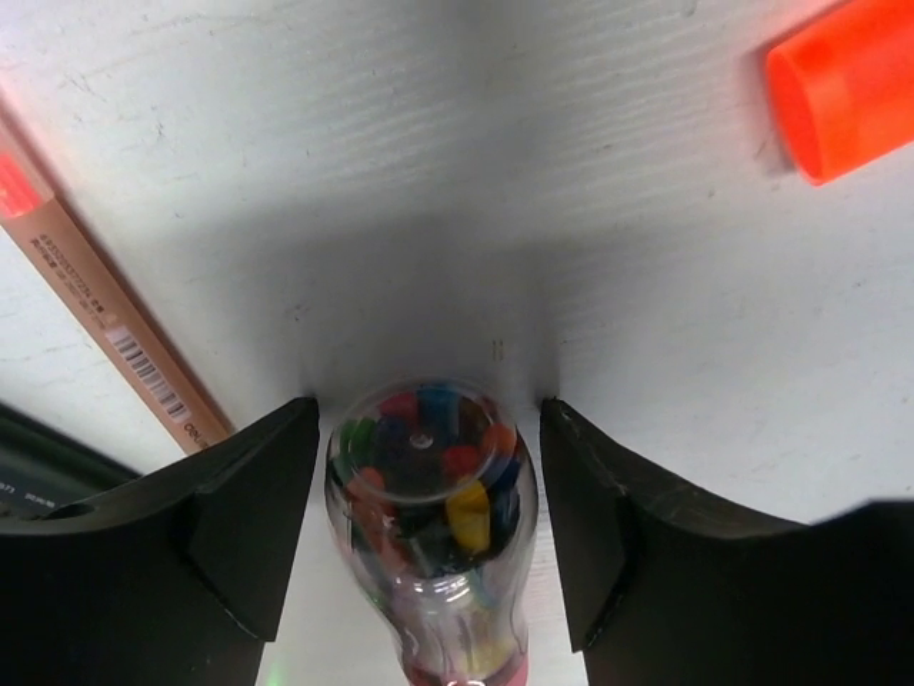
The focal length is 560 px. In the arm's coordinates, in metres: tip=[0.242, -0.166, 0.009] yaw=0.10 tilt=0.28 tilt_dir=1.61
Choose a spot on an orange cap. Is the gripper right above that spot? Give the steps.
Orange cap: at (839, 77)
Going straight down, the gripper lands at: (426, 411)
Offset right in the image ≈ 0.068 m
Offset up in the image ≈ 0.084 m
Image right, in the arm's axes = (cos(yaw), sin(yaw)) = (cos(0.10), sin(0.10)) = (0.995, 0.100)
Image up, in the arm's axes = (-sin(yaw), cos(yaw)) = (-0.100, 0.995)
Move = offset right × image right + offset up × image up = 0.068 × (0.995, 0.100) + 0.084 × (-0.100, 0.995) = (0.059, 0.090) m
New position = tip + move = (0.242, -0.166) + (0.059, 0.090) = (0.301, -0.076) m
Distance to move = √(0.059² + 0.090²) = 0.108 m
Lined up (within 0.02 m)? 0.108 ≥ 0.02, so no
